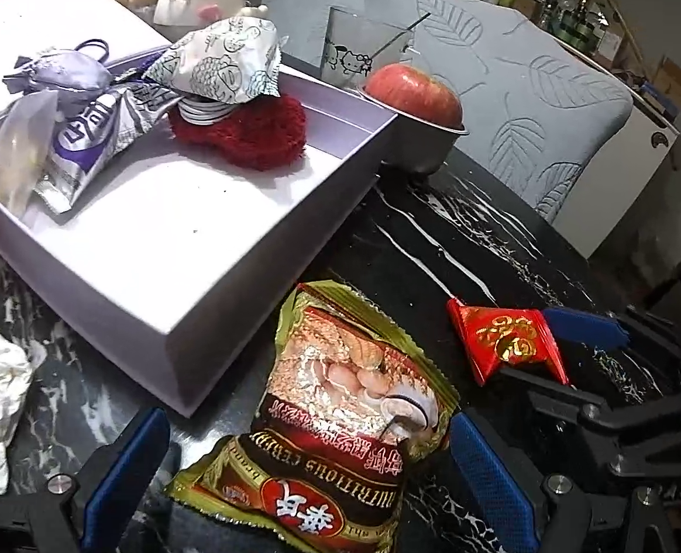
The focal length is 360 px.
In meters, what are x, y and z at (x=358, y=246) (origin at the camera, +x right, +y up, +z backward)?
(0.011, 0.018, -0.216)

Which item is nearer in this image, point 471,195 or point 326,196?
point 326,196

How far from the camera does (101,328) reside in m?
0.106

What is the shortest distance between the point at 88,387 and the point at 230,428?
64 millimetres

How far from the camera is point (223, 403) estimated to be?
0.133m

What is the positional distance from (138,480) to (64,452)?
56mm

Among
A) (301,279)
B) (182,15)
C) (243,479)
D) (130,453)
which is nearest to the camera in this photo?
(130,453)

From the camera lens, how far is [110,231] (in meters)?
0.169

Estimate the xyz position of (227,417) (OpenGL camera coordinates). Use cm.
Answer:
(-4.4, -5.6, -12.9)

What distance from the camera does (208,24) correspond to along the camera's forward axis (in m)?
0.263

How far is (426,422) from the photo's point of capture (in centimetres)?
10.0

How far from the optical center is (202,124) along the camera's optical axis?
20.8 centimetres

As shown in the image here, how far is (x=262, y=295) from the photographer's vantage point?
0.146 meters

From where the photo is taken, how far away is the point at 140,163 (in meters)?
0.213

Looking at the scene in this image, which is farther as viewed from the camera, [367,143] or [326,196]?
[367,143]

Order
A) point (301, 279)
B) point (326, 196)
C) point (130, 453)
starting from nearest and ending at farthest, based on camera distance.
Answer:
point (130, 453), point (326, 196), point (301, 279)

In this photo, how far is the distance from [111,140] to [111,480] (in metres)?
0.205

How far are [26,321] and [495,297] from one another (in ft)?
0.895

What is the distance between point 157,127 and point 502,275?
29.1 centimetres

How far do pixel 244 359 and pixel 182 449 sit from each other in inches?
1.88

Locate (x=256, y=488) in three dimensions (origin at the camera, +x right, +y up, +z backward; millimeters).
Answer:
(-25, -65, -94)

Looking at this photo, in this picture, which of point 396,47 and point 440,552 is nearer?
point 440,552

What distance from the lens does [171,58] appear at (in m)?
0.186
